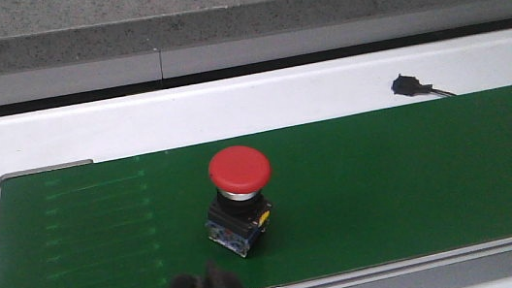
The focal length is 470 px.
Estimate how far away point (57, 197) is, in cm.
38.0
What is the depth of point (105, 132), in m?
0.524
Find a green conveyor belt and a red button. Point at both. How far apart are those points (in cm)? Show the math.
Green conveyor belt: pixel (370, 188), depth ≈ 37.2 cm
Red button: pixel (239, 169), depth ≈ 29.0 cm
Gap across the image ≈ 10.9 cm
Depth gap = 37.2 - 29.0 = 8.2 cm
Total distance = √(gap across the image² + depth gap²) = √(10.9² + 8.2²) = 13.6 cm
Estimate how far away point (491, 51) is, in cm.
59.0
